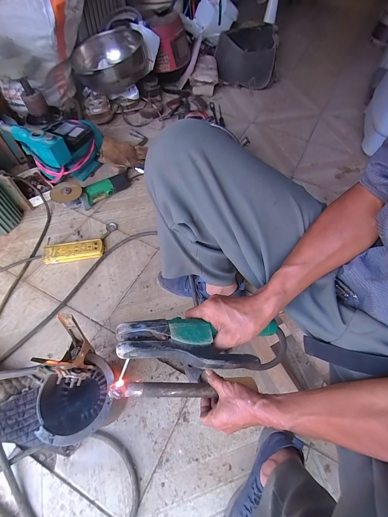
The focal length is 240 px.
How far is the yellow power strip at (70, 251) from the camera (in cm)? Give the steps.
Edges: (42, 256), (105, 247)
Actual size ≈ 20.3 cm
Size in pixels = √((105 − 42)² + (256 − 247)²) = 64 px
Depth = focal length × actual size ÷ size in pixels = 240 × 20.3 ÷ 64 = 76.1 cm
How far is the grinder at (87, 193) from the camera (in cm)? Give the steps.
Edges: (50, 197), (131, 182)
Actual size ≈ 29.9 cm
Size in pixels = √((131 − 50)² + (197 − 182)²) = 82 px
Depth = focal length × actual size ÷ size in pixels = 240 × 29.9 ÷ 82 = 87.5 cm
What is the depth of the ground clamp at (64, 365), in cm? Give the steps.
Edges: (73, 317), (42, 367)
Actual size ≈ 10.3 cm
Size in pixels = √((73 − 42)² + (367 − 317)²) = 59 px
Depth = focal length × actual size ÷ size in pixels = 240 × 10.3 ÷ 59 = 41.9 cm
